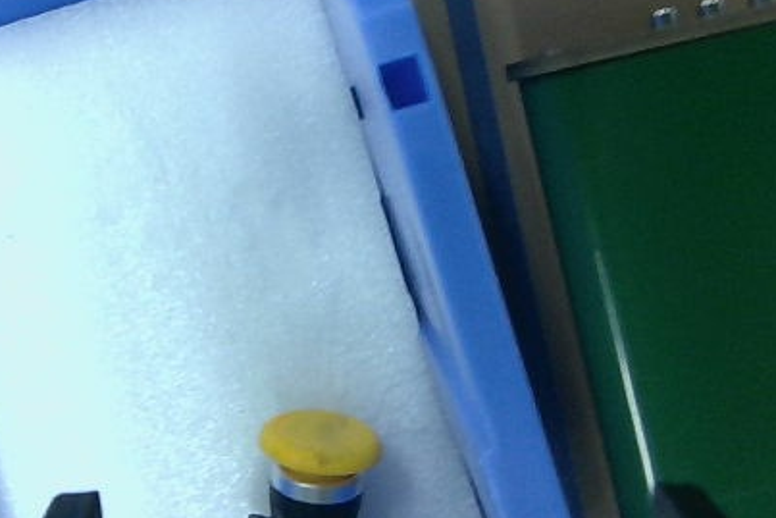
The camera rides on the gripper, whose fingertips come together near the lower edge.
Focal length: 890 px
Input: Forward gap along the gripper's pointing direction between gripper tips and the yellow button seen at (322, 445)? Round it. Don't use digits.
Output: Eleven centimetres
